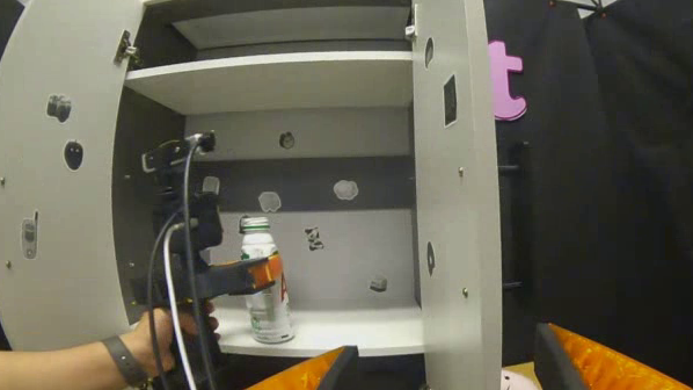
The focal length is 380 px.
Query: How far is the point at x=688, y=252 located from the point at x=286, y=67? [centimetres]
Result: 108.0
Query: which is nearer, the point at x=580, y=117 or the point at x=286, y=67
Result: point at x=286, y=67
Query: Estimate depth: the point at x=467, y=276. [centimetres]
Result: 23.8
